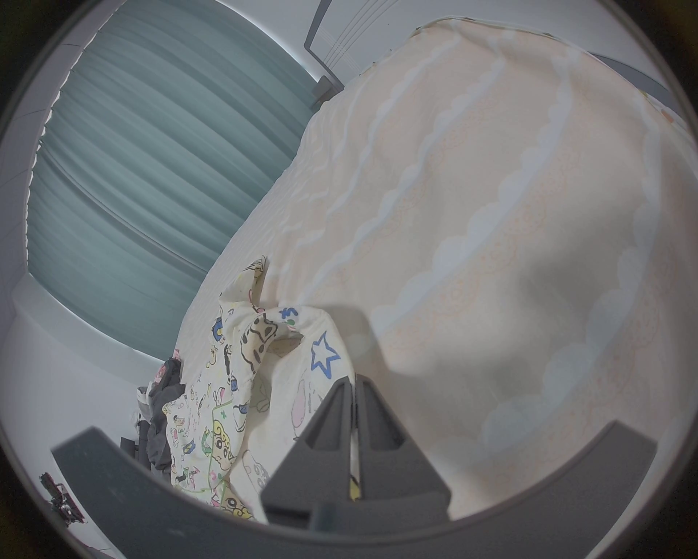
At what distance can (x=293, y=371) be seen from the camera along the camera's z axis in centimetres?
11.7

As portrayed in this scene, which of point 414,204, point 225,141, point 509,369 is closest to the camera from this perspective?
point 509,369

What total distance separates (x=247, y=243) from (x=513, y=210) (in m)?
0.635

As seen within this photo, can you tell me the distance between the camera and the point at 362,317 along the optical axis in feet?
0.397

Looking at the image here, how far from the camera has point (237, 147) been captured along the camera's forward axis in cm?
101.0

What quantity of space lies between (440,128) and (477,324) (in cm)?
15.0

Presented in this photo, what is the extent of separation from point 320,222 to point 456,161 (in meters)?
0.161

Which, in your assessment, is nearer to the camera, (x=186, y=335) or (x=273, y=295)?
(x=273, y=295)

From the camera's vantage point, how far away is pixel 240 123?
92.1 centimetres

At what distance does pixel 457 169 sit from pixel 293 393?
18.3cm

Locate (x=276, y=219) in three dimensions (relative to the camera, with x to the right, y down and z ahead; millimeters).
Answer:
(-178, -147, 431)

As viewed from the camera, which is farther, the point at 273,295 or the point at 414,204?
the point at 273,295

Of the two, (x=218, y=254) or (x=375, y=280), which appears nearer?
(x=375, y=280)

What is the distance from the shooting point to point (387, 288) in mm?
117

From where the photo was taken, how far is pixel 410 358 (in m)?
0.088

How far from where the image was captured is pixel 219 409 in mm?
128

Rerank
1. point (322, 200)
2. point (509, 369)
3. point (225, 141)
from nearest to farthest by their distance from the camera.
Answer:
1. point (509, 369)
2. point (322, 200)
3. point (225, 141)

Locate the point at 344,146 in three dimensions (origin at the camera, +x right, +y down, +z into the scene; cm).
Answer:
(-0.6, -17.9, 22.0)

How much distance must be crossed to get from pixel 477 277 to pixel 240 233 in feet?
3.384

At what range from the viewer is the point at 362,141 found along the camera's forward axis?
0.183 metres

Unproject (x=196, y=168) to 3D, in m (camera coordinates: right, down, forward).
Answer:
(-1.069, -0.776, 0.965)

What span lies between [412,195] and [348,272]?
0.076 meters

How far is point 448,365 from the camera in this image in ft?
0.244
